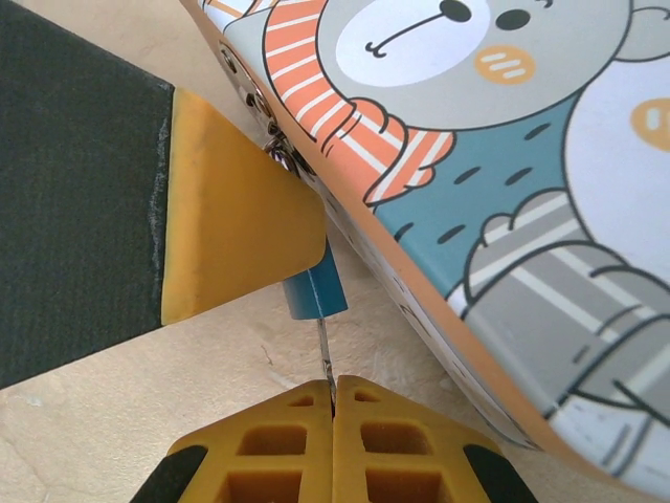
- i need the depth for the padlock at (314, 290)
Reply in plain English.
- The distance between the lens and the padlock at (314, 290) is 3.5 inches.
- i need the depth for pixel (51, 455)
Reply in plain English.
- The distance between the lens and pixel (51, 455) is 6.2 inches.
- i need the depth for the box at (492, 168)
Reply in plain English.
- The distance between the lens and the box at (492, 168) is 2.0 inches.
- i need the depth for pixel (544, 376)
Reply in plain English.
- The distance between the lens and pixel (544, 376) is 1.6 inches.
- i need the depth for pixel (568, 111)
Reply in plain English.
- The distance between the lens and pixel (568, 111) is 2.0 inches.
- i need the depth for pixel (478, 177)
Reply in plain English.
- The distance between the lens and pixel (478, 177) is 2.0 inches.
